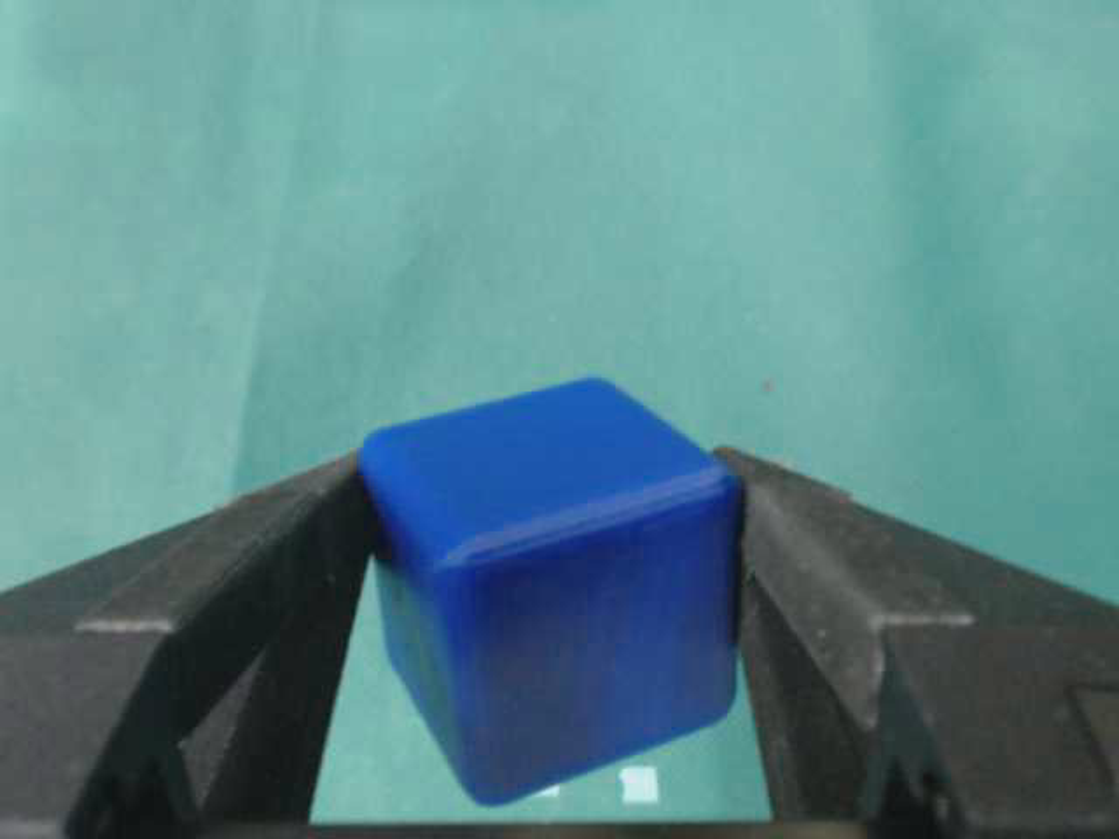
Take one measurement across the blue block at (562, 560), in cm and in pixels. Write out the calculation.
True size ≈ 5.0 cm
Endpoints: (522, 395), (611, 762)
Size in the image = √((611 − 522)² + (762 − 395)²) = 378 px
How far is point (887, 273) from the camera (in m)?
0.278
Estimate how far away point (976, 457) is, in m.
0.263
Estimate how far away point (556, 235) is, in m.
0.281
